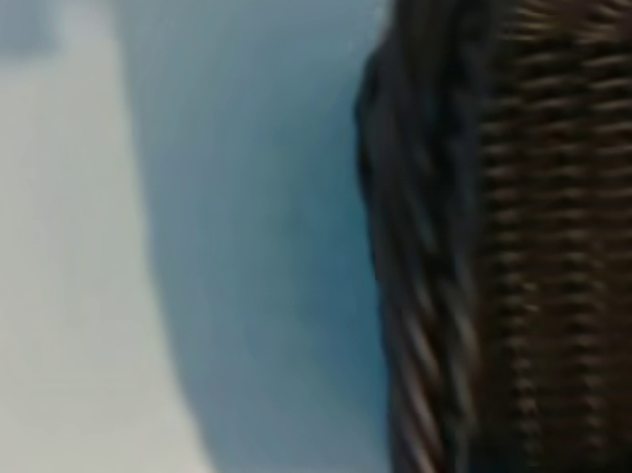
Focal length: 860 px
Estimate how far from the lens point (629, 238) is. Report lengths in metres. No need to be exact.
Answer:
Roughly 0.23 m.
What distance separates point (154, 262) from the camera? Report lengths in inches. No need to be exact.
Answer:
Roughly 8 in.
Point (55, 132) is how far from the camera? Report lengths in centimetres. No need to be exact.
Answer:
Roughly 20 cm.
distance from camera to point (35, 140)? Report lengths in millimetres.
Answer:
Roughly 196 mm.
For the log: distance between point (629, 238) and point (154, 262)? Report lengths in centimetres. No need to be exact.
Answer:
Roughly 13 cm.
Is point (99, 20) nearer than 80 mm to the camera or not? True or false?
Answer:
False.
